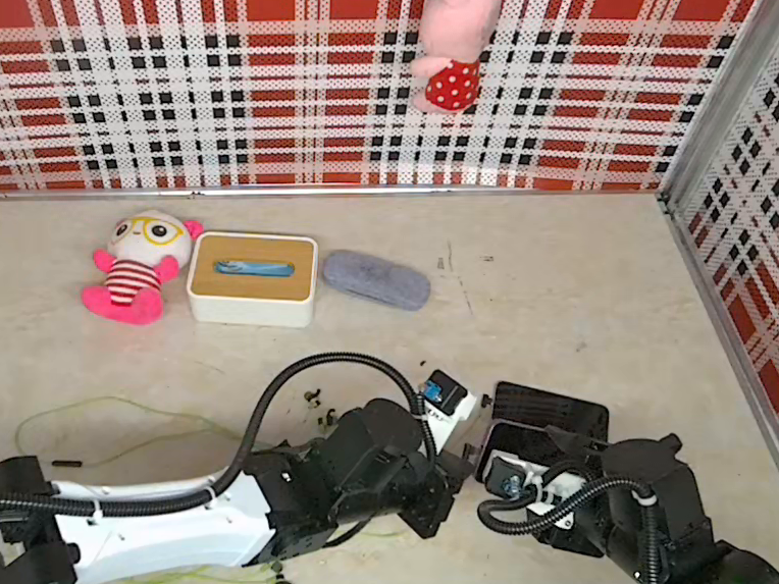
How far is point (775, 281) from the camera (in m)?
1.029
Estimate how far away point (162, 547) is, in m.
0.507
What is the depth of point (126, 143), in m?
1.221
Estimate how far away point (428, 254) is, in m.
1.154
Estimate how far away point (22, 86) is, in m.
1.116
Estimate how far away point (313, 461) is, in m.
0.637
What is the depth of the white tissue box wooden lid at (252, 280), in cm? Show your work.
Physical size: about 18.4 cm
Opposite edges: (187, 277), (317, 282)
Size in pixels = sqrt((317 - 187)^2 + (282 - 277)^2) = 130 px
Focal length: about 750 px
Depth = focal length * physical size / size in pixels = 750 * 18.4 / 130 = 106.2 cm
